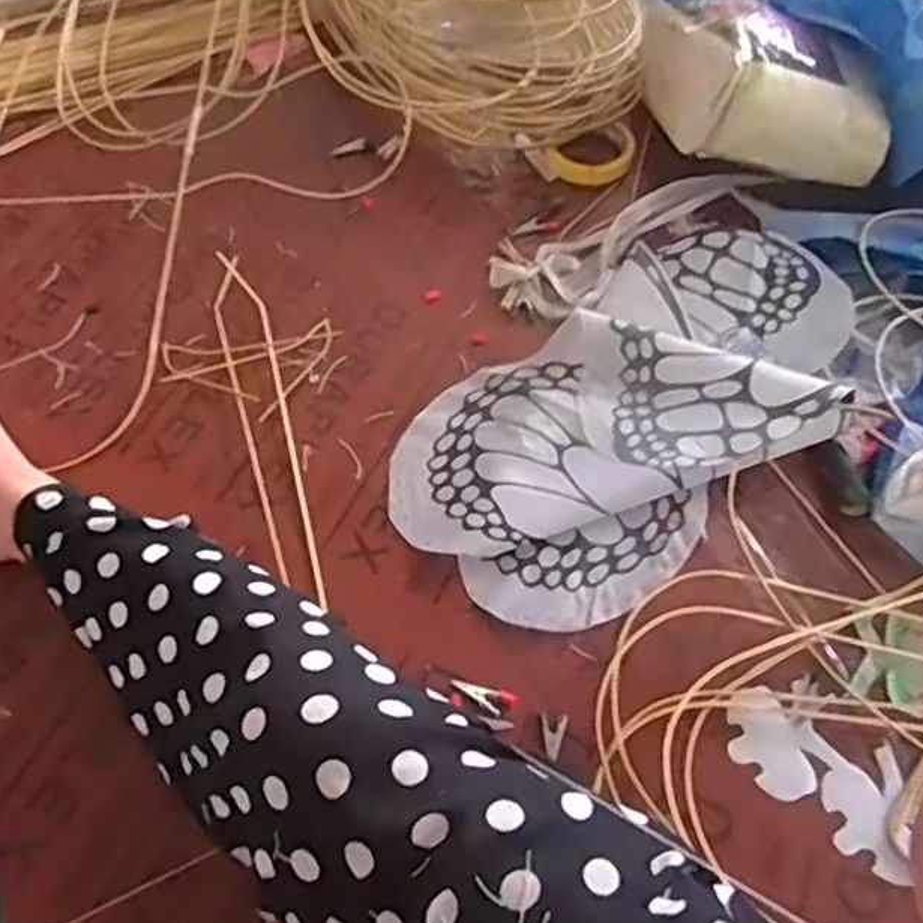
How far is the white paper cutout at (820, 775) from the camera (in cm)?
59.0
